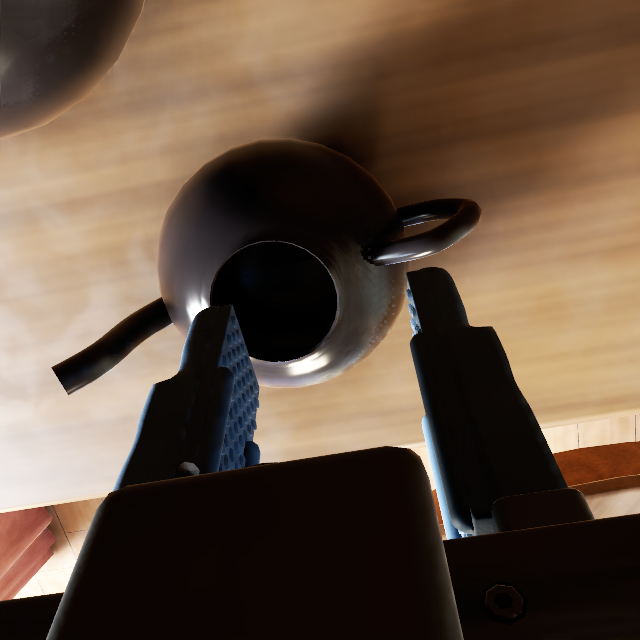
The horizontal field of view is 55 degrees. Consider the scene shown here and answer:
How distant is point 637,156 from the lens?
237mm

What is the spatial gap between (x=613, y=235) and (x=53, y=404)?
259 mm

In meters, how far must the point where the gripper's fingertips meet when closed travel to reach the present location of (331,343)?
0.04

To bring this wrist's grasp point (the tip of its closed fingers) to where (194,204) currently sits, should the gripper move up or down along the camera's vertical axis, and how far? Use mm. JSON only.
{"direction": "up", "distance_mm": 41}

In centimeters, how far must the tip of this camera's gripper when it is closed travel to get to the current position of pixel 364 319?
4.1

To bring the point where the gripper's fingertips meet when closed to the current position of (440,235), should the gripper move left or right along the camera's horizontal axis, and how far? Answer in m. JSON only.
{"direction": "right", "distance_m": 0.034}

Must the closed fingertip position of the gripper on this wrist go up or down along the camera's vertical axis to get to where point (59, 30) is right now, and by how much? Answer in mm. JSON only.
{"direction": "up", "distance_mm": 70}

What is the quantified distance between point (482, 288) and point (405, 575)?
0.23m

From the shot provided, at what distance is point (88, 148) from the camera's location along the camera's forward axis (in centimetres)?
24.1

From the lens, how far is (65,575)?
159.8cm

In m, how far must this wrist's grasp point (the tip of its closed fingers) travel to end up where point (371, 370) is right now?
0.12

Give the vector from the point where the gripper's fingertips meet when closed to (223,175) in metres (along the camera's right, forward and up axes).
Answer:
(-0.033, 0.037, 0.050)

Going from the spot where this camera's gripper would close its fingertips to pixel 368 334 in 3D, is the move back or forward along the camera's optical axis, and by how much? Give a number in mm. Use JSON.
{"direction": "forward", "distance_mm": 46}

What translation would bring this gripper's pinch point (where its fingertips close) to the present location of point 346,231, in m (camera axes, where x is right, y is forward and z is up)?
(0.006, 0.030, 0.031)

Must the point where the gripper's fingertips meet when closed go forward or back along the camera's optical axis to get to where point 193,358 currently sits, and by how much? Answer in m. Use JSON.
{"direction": "back", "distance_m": 0.024}

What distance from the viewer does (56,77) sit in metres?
0.15

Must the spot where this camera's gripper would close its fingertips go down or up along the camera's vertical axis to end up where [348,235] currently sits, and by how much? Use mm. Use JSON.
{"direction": "up", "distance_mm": 30}

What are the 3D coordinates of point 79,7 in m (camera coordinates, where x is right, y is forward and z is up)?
(-0.055, 0.140, 0.072)

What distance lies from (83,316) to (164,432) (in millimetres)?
173

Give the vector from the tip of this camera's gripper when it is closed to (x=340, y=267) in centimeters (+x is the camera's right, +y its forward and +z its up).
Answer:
(0.4, 2.9, 2.0)
